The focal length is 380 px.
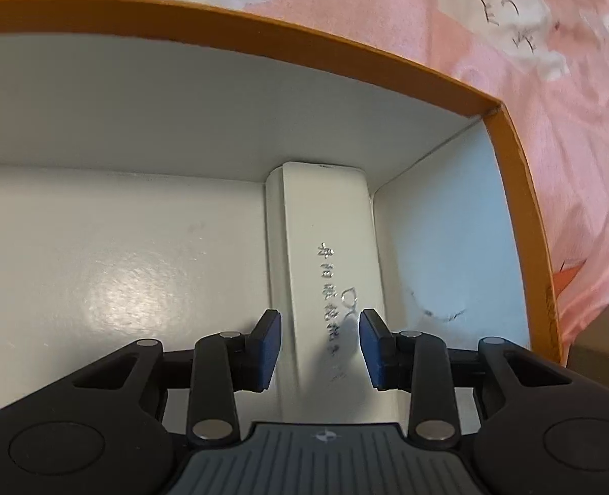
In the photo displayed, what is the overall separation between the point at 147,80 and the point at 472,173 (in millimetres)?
149

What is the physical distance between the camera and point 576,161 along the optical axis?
249 mm

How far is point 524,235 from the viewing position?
144 millimetres

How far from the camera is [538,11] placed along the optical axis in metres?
0.310

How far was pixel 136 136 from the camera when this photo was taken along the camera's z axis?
151mm

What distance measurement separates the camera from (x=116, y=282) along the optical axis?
0.173 metres

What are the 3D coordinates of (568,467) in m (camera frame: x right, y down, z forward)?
(0.042, 0.037, 0.043)

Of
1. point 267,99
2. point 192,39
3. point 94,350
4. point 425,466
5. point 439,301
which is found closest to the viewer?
point 425,466

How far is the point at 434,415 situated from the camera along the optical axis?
64 mm

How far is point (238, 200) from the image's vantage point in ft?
0.683

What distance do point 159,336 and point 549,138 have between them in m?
0.306

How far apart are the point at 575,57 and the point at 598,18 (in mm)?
342

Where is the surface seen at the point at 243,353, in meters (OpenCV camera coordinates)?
(-0.018, 0.031, 0.106)

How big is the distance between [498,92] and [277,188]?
0.553 ft

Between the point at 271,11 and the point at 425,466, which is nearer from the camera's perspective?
the point at 425,466

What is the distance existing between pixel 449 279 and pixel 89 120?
0.605 ft

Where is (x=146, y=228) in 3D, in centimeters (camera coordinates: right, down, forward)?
(-8.2, -0.9, 18.4)

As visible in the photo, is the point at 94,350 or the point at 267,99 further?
the point at 94,350

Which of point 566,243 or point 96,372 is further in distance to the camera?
point 566,243

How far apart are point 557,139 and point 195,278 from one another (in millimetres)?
291

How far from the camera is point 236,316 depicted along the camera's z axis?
195 millimetres

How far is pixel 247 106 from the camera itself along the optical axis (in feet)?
0.462

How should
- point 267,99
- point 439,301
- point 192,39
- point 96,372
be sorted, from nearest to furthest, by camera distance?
point 96,372 → point 192,39 → point 267,99 → point 439,301
